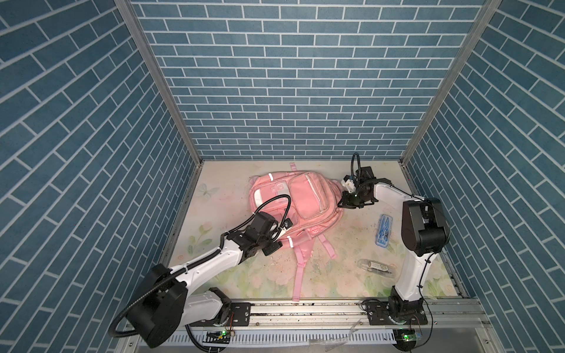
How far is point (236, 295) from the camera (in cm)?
79.6
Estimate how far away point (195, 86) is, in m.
0.932
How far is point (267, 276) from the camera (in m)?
0.841
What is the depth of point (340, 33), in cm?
78.0
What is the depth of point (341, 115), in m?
1.051
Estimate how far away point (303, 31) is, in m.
0.779
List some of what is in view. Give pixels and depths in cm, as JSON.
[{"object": "clear plastic pencil case", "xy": [386, 270], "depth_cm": 83.7}]
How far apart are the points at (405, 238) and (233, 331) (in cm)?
61.6
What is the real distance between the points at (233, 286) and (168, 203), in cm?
48.6
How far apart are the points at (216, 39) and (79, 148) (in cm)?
56.7
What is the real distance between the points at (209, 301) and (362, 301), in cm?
51.7
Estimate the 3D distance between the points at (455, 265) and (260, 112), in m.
1.080
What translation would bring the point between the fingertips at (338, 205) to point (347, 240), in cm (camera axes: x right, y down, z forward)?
2.6, 14.7, -5.7
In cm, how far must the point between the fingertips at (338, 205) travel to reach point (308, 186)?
16.5
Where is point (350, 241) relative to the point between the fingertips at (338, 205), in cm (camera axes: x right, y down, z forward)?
3.5, 15.0, -6.0
